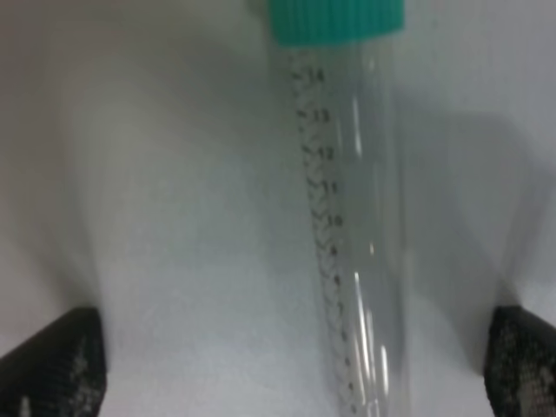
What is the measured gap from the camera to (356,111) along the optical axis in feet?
0.332

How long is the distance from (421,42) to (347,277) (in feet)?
0.166

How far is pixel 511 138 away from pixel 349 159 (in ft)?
0.106

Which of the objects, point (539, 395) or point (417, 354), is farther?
point (417, 354)

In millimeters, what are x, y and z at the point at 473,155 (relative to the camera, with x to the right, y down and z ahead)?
(40, -11, 107)

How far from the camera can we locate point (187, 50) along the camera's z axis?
0.326ft

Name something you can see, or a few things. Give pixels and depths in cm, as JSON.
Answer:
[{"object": "tube", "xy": [347, 218], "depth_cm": 11.0}]

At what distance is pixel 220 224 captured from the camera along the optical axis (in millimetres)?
112

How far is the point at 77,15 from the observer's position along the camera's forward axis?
0.097 m

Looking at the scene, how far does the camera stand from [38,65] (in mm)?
100

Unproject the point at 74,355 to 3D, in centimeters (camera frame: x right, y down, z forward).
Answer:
(-4.0, 2.8, 10.4)

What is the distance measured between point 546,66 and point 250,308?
0.078 metres

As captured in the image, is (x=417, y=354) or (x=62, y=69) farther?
(x=417, y=354)

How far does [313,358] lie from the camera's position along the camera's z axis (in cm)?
12.4

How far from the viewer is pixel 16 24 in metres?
0.098

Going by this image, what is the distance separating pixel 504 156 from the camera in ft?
0.350
